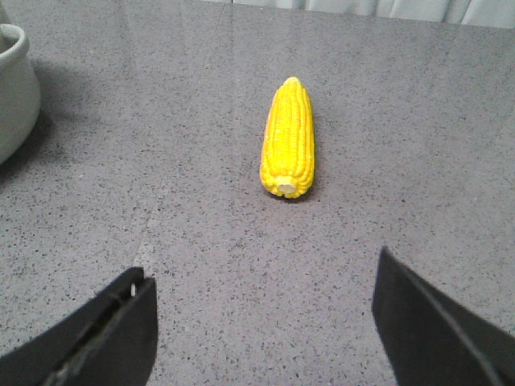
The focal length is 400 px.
Please estimate the fingertips' distance from the corn at (x=288, y=139). In inches, please. Leave out the unit.
10.7
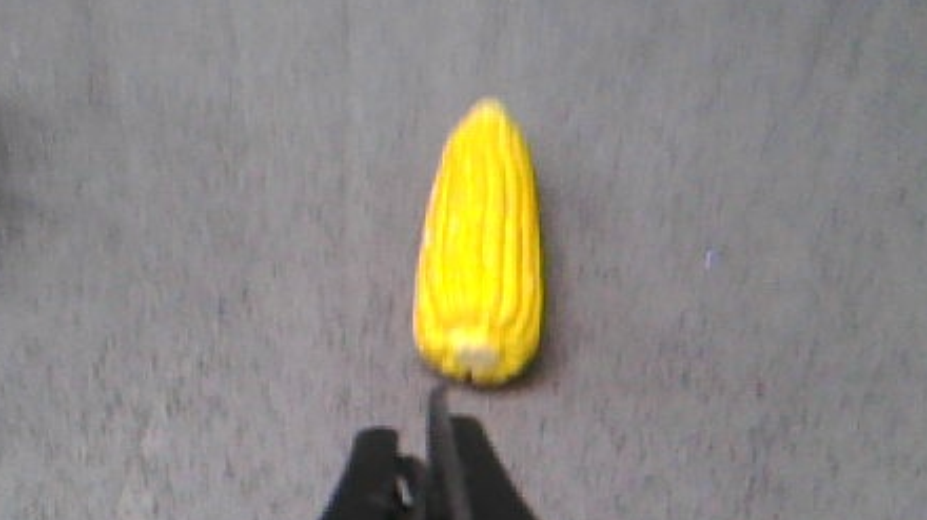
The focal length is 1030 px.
Please estimate the fingertips' distance from the corn at (x=483, y=243). In inches, please. Leave out the unit.
12.0
